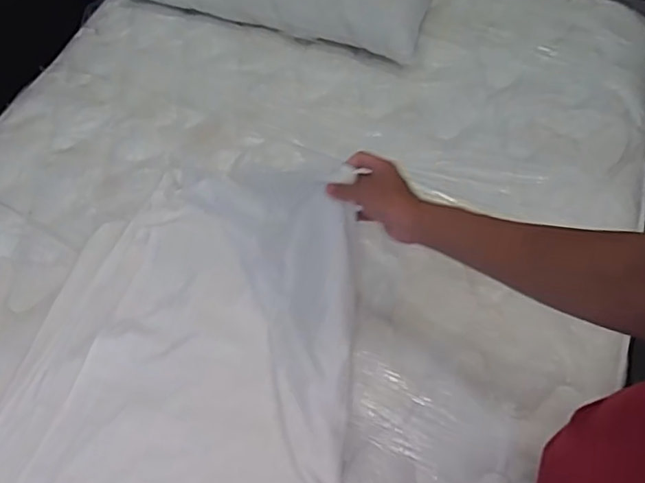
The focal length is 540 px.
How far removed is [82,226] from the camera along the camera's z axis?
89.2cm

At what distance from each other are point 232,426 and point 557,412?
42.0 centimetres

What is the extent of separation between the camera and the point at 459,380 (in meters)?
0.773

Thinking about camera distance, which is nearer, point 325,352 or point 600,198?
point 325,352

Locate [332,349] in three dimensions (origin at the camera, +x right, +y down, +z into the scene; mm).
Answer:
(10, 136, 705)

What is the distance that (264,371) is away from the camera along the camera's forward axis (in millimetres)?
740

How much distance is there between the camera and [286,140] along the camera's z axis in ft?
3.159

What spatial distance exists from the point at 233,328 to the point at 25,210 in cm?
44.1

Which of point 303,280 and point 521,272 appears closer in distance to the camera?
point 521,272

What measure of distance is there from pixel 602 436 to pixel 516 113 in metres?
0.670

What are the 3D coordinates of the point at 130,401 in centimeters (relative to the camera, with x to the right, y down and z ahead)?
(-26.3, 21.6, 73.0)

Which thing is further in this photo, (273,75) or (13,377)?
(273,75)

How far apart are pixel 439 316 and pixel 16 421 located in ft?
1.991

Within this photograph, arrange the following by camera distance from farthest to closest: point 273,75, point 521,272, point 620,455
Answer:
point 273,75 > point 521,272 > point 620,455

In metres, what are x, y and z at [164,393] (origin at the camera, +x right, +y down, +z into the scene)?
(-0.217, 0.206, 0.735)

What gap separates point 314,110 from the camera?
3.292ft

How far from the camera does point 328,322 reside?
2.356 feet

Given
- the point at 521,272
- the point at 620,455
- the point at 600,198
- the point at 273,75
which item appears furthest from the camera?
the point at 273,75

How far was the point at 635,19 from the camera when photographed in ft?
3.738

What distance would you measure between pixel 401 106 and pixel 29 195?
68.6cm

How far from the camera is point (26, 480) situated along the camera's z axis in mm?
671

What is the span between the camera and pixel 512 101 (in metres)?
1.005

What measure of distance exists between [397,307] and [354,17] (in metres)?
0.554
